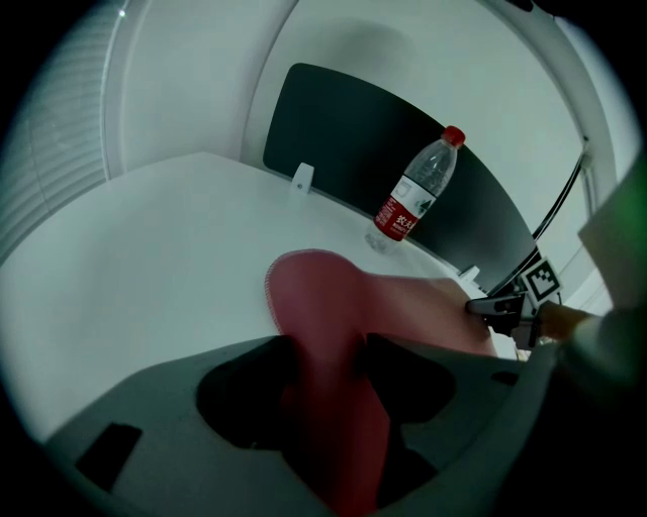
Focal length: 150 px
* **pixel (226, 209) depth value (cm):** 18.4
* **pixel (253, 141) depth value (cm):** 41.4
* **the small white clip located at (302, 178) depth value (cm):** 30.0
* **the upright bottle located at (416, 192) depth value (cm):** 18.1
* **the dark panel located at (344, 141) depth value (cm):** 24.7
